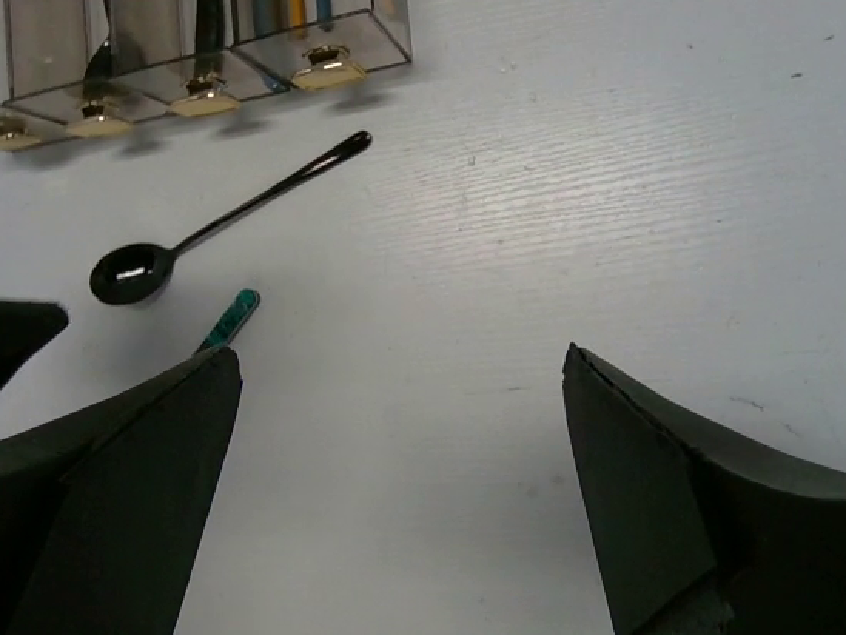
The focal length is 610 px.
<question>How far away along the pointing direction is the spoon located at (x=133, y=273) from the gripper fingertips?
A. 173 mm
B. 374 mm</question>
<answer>A. 173 mm</answer>
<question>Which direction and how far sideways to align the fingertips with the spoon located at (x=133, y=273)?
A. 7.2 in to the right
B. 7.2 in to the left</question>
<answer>B. 7.2 in to the left</answer>
